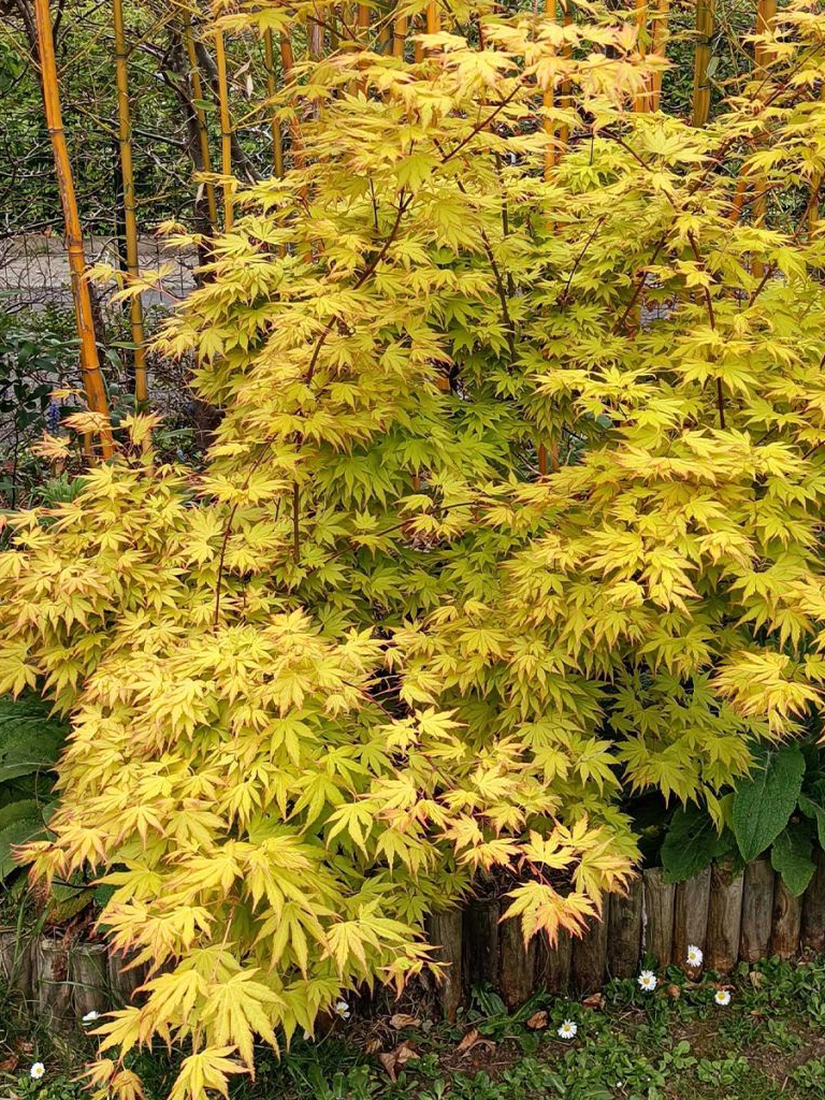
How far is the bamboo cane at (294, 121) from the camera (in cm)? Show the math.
Opposite edges: (285, 31), (297, 162)
True size ≈ 36.2 cm
Apparent size = √((297 - 285)² + (162 - 31)²) = 132 px
Focal length ≈ 1010 px
Distance = focal length × true size / apparent size = 1010 × 36.2 / 132 = 277.0 cm
